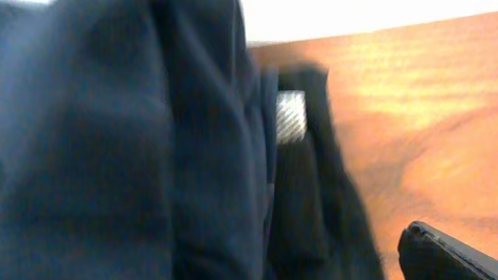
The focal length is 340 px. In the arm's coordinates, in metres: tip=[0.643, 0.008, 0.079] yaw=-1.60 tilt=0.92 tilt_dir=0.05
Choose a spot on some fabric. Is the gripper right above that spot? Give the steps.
Fabric: pixel (323, 255)
Where the gripper would land: (255, 263)
Gap right in the image ≈ 0.031 m
Gap up in the image ≈ 0.002 m
Image right, in the arm's axes = (cos(yaw), sin(yaw)) = (cos(-1.60), sin(-1.60)) = (-0.029, -1.000)
Image up, in the arm's axes = (-sin(yaw), cos(yaw)) = (1.000, -0.029)
Move = gap right * image right + gap up * image up = 0.031 * (-0.029, -1.000) + 0.002 * (1.000, -0.029) = (0.001, -0.031) m
Target = tip + move = (0.643, 0.008) + (0.001, -0.031) = (0.644, -0.023) m
Distance to move = sqrt(0.001^2 + (-0.031)^2) = 0.031 m
Lined up (within 0.02 m)? 0.031 >= 0.02, so no
